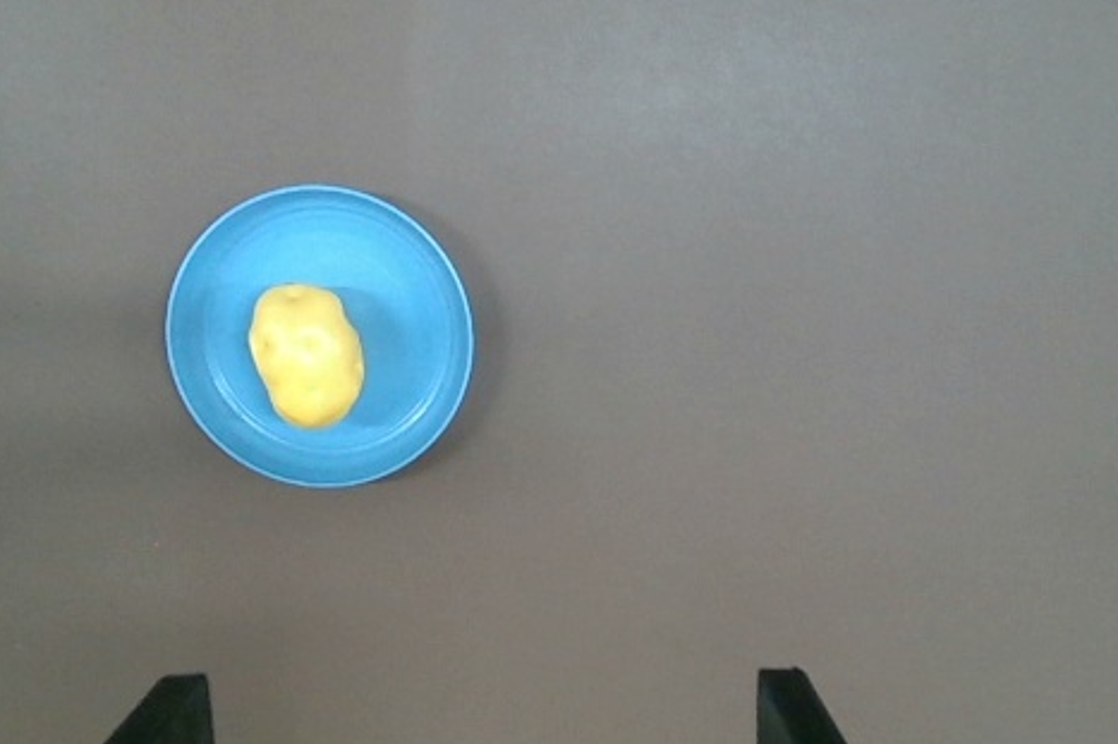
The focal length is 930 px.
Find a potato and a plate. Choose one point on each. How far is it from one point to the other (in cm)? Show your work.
Potato: at (305, 355), depth ≈ 56.1 cm
Plate: at (403, 285), depth ≈ 60.5 cm
Offset in the image plane ≈ 6.9 cm
Depth offset = 60.5 - 56.1 = 4.4 cm
Straight-line distance = sqrt(offset in the image plane^2 + depth offset^2) = sqrt(6.9^2 + 4.4^2) = 8.2 cm
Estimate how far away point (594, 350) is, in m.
0.62
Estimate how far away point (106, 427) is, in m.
0.63
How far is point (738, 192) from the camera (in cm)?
60.5
